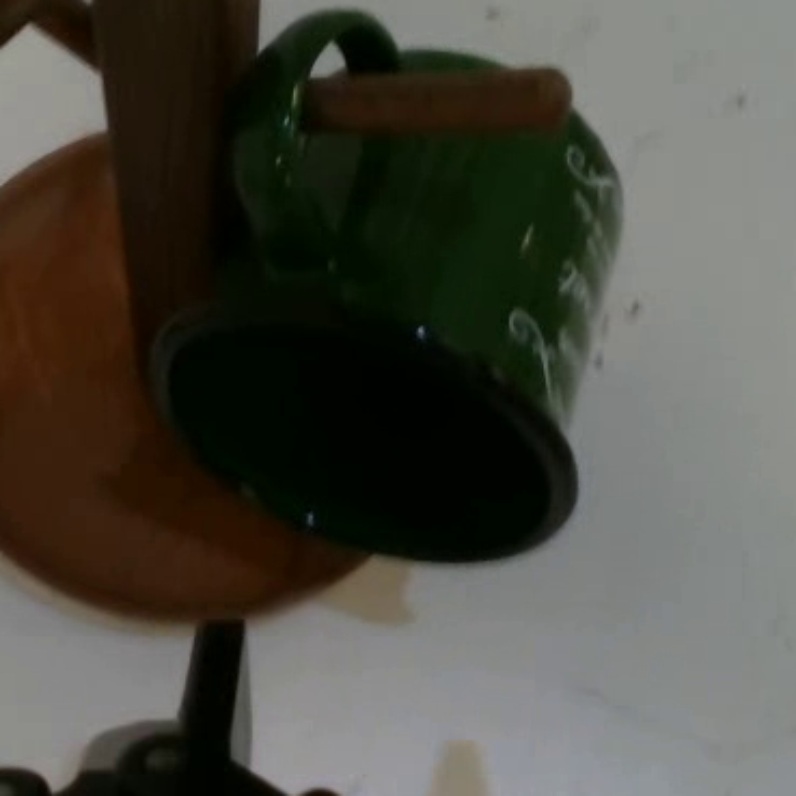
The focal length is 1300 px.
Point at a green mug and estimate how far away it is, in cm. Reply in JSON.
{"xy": [382, 341], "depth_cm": 23.1}
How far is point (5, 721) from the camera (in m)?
0.336
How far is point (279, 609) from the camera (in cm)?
34.5
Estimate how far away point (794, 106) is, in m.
0.418
